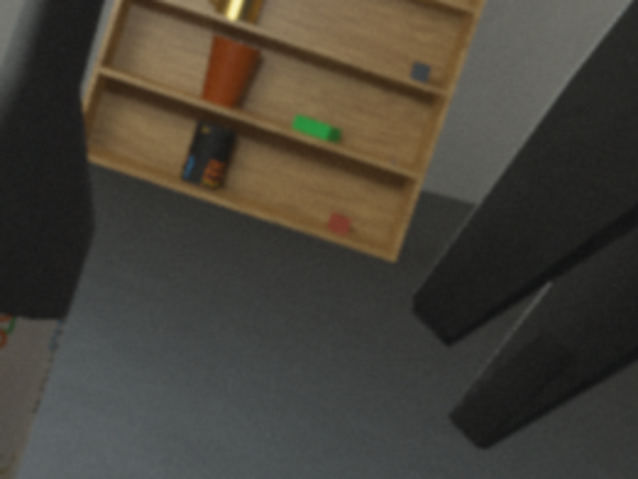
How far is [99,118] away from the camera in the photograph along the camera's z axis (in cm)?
267.7

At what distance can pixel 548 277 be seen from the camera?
0.752ft

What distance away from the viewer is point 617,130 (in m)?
0.230

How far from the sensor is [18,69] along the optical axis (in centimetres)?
55.9

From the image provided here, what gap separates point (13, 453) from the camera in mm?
578

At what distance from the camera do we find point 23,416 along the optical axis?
57.5cm
